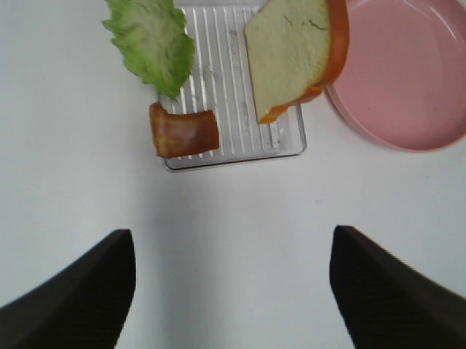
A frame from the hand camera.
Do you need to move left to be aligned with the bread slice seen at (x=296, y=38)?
No.

